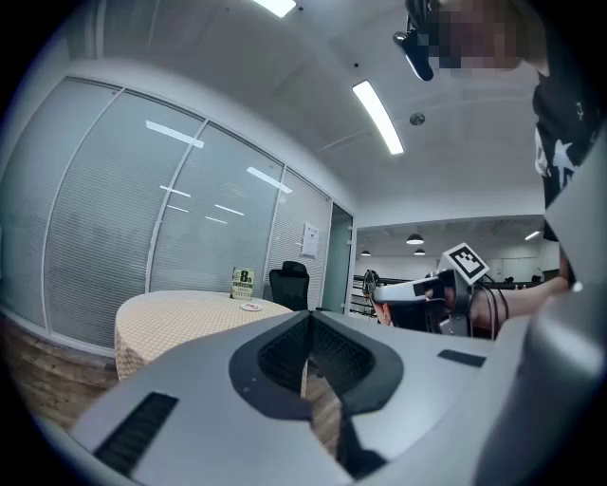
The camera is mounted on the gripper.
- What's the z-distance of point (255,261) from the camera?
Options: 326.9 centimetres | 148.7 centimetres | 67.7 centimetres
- 148.7 centimetres
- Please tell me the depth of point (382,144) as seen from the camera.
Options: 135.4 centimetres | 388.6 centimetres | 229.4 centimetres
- 229.4 centimetres
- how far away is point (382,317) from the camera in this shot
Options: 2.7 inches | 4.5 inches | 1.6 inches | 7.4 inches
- 7.4 inches
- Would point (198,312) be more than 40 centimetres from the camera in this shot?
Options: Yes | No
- Yes
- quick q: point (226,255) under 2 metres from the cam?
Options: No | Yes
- Yes
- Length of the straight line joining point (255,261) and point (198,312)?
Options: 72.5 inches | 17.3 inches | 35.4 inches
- 35.4 inches
